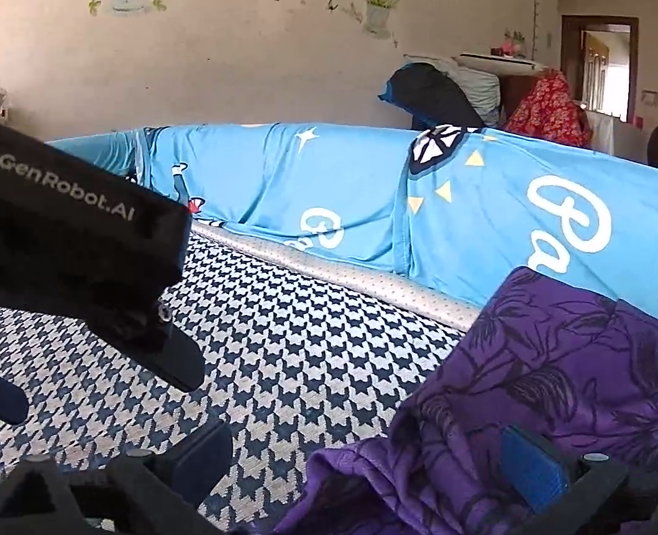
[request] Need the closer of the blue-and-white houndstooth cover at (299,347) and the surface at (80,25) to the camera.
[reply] The blue-and-white houndstooth cover at (299,347).
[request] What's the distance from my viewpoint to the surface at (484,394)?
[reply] 0.189m.
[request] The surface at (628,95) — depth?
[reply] 3.513m.
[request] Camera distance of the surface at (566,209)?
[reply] 0.361m.
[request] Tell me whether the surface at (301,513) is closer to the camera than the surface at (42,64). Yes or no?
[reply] Yes.
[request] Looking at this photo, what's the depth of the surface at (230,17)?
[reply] 1.721m.
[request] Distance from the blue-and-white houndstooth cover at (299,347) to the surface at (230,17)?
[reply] 1.803m.
